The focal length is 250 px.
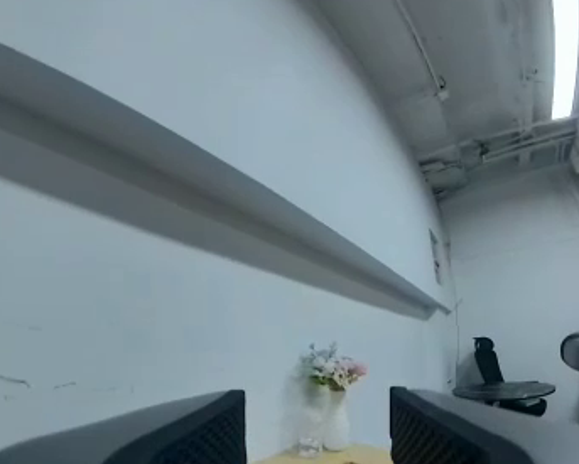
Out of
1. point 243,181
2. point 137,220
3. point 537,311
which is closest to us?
point 137,220

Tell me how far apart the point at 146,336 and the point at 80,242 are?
24.0 centimetres

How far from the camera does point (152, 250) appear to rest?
1.843ft

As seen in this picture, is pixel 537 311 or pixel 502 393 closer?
pixel 502 393

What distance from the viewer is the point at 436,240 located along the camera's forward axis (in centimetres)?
248.2

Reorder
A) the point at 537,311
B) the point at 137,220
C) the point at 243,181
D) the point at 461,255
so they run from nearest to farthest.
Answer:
the point at 137,220 → the point at 243,181 → the point at 537,311 → the point at 461,255

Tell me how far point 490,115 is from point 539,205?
130.7 cm

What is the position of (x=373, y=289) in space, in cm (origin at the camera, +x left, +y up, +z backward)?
(-48.6, -32.7, -138.2)

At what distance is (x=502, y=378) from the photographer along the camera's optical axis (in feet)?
5.669

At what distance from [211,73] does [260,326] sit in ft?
2.358

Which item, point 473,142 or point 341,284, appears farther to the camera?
point 473,142

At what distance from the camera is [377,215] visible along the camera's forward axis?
1236 millimetres

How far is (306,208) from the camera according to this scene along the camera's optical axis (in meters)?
0.767

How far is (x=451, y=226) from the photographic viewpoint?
2.999 metres

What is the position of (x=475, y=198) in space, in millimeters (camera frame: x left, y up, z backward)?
(-2465, 524, -2920)

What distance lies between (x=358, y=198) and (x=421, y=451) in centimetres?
110.5

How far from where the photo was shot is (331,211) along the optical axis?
34.68 inches

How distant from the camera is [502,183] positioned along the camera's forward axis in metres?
2.730

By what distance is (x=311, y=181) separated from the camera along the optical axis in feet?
2.734

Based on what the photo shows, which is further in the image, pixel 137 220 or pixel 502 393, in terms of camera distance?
pixel 502 393

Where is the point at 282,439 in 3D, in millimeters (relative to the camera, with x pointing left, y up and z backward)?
(36, -648, -643)

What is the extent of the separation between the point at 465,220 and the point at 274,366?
3270mm

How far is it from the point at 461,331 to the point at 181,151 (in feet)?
10.305
